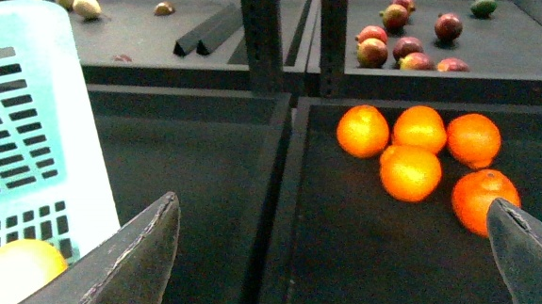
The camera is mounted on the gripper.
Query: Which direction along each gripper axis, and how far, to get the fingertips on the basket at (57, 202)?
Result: left: 0.256 meters, then down: 0.188 meters, then forward: 0.210 meters
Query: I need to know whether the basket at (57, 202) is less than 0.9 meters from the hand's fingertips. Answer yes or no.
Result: yes
